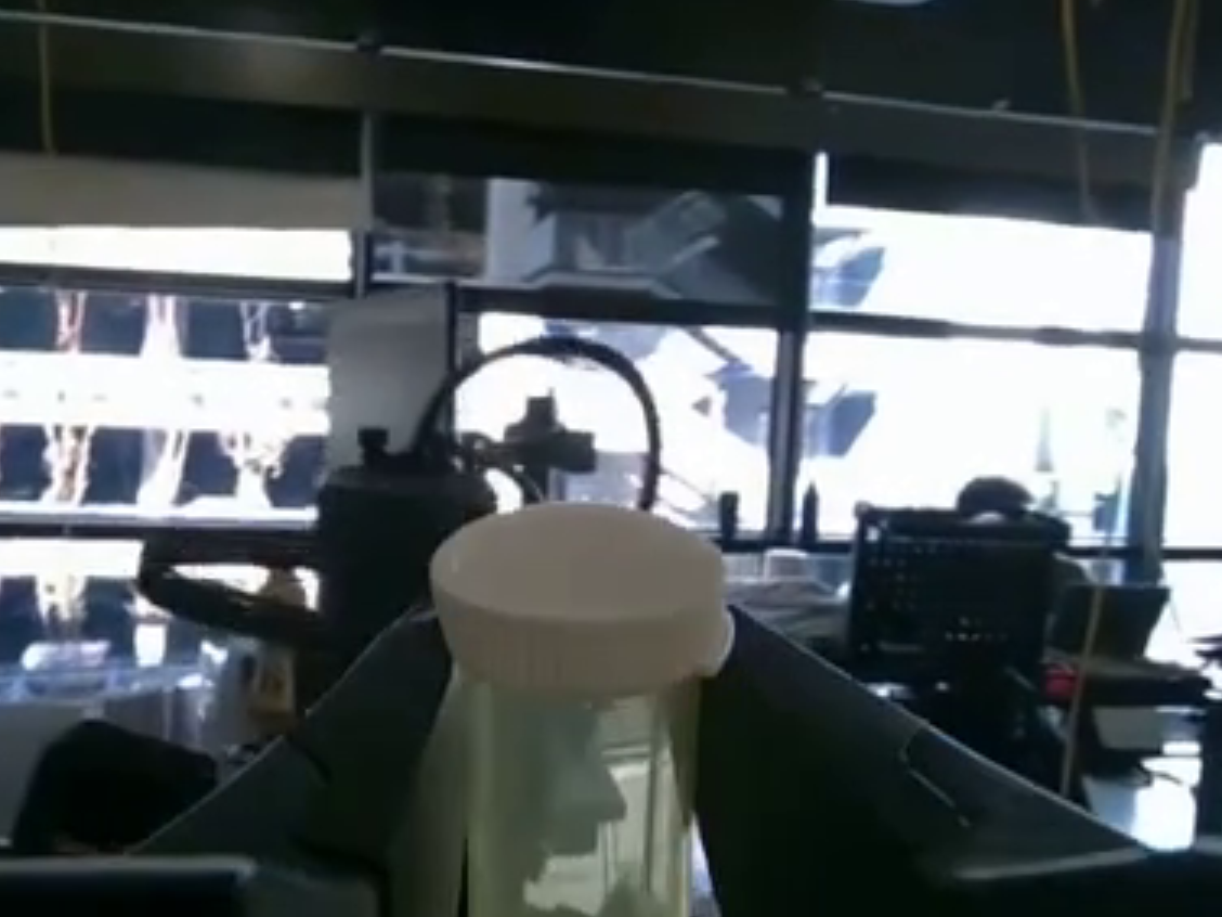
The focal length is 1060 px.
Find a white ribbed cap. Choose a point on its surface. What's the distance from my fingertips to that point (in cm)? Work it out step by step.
Where the fingertips would meet: at (585, 641), depth ≈ 10.9 cm
White ribbed cap: at (580, 603), depth ≈ 8.7 cm
Ahead = object depth - fingertip depth = 8.7 - 10.9 = -2.2 cm
Right of the fingertips ≈ -0.3 cm
Down from the fingertips ≈ -0.7 cm
Total distance = sqrt(ahead^2 + right^2 + down^2) = sqrt((-2.2)^2 + (-0.3)^2 + (-0.7)^2) = 2.3 cm
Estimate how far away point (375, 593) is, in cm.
33.3
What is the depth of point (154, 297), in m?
3.426
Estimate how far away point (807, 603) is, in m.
2.423
